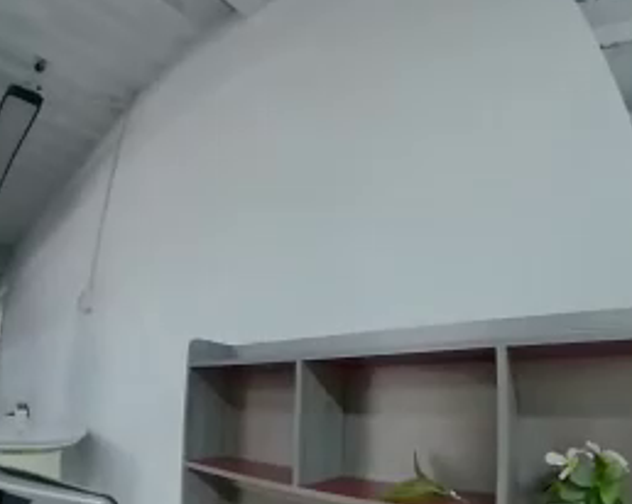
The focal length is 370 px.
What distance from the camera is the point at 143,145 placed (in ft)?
5.481

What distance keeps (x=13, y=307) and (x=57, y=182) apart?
4.123 feet

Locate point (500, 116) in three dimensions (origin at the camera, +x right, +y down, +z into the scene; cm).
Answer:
(33.4, -26.4, 65.7)

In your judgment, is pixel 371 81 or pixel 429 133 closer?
pixel 429 133

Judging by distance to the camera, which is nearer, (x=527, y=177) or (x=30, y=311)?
(x=527, y=177)

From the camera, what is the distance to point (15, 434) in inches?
33.53

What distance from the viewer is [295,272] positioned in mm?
816

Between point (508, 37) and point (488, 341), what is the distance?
661 mm

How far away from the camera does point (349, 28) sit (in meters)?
1.019

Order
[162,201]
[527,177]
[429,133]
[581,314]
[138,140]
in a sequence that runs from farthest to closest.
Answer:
[138,140] → [162,201] → [429,133] → [527,177] → [581,314]

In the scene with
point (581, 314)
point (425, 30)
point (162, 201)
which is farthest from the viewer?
point (162, 201)

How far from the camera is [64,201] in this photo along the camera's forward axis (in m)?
2.401

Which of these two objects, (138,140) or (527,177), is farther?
(138,140)

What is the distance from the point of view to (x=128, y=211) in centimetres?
153.1

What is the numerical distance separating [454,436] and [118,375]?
45.95 inches

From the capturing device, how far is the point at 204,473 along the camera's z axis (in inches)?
26.33

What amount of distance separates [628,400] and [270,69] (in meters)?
1.238

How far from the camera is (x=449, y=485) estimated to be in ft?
1.531

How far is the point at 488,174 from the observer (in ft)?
2.072

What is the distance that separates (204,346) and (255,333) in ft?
0.404

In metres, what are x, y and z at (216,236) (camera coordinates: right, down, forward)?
(-0.278, -0.051, 1.043)

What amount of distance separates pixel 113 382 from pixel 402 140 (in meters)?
1.224

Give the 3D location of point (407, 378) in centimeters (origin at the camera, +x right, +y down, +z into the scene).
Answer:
(15.5, 20.5, 57.8)
